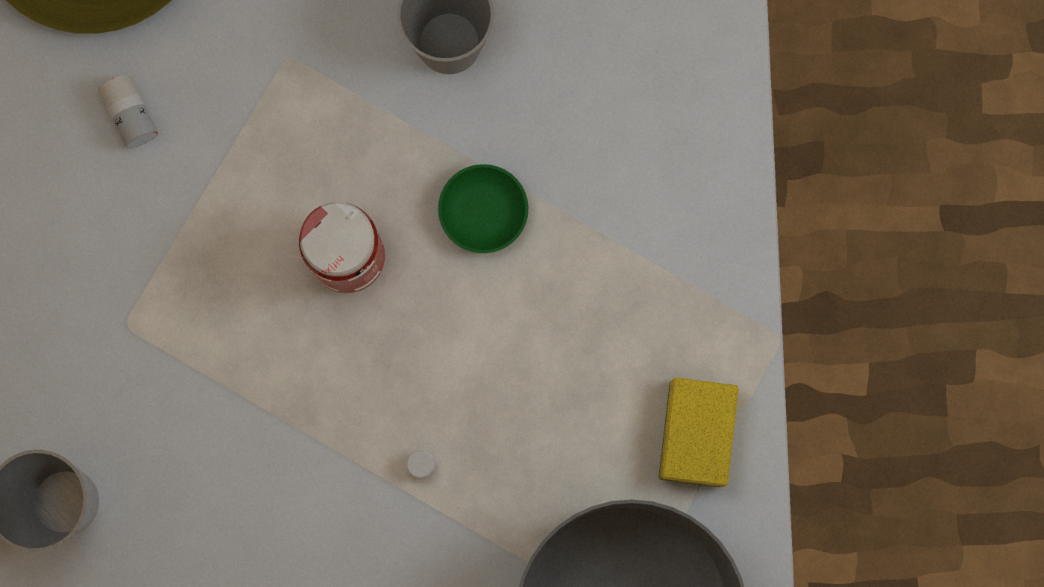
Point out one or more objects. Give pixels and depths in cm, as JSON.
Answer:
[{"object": "bowl", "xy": [483, 208], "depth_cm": 171.7}, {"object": "jar", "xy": [341, 246], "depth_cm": 160.1}]

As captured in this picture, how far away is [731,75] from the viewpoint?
5.707 ft

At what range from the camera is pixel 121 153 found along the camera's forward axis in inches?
68.00

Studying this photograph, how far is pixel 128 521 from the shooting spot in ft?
5.527

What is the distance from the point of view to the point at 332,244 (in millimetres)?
1602

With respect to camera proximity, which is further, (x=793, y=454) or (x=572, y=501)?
(x=793, y=454)

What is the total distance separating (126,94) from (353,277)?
290 millimetres

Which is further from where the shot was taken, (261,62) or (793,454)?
(793,454)

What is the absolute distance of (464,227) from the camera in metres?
1.714

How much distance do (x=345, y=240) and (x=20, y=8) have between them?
405 mm

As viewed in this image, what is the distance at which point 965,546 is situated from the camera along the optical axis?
2.319 metres

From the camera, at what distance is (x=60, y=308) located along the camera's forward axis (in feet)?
5.606

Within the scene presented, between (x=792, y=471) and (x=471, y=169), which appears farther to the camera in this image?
(x=792, y=471)

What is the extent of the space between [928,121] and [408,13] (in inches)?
37.57

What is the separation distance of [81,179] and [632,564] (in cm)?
62.8

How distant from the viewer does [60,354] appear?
67.06 inches

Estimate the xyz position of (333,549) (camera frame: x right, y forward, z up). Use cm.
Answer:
(-17.3, 168.2, -23.5)

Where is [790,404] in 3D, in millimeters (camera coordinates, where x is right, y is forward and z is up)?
(343, 2340, -141)
